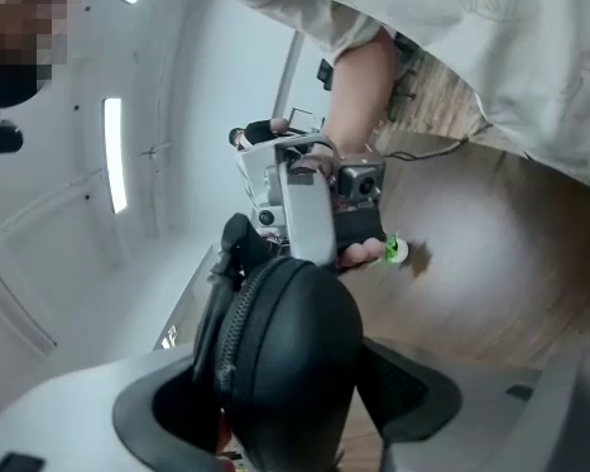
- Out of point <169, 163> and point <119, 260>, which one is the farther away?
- point <169, 163>
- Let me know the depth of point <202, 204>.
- 3.22 m
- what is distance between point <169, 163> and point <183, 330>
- 4.24 m
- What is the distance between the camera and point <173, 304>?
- 2.25 m
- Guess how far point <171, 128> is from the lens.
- 2.50 m
